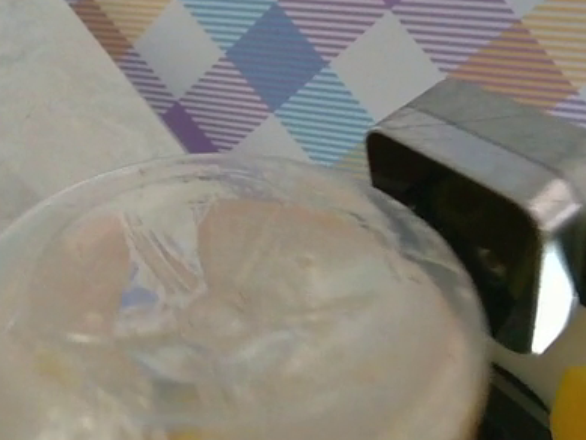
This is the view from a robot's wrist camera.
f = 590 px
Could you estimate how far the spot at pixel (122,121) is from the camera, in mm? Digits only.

594

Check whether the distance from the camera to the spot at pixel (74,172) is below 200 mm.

No

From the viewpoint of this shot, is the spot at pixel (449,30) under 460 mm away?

No

